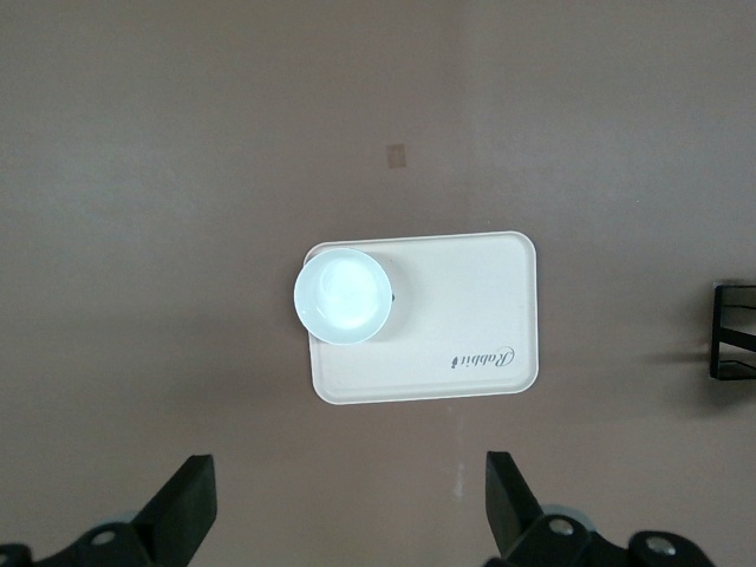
Q1. What is the lateral distance, with direction, from the gripper tips to the bowl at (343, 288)?
A1. left: 0.040m

Q2. How much more forward travel do the fingers need to be level with the bowl?
A2. 0.430m

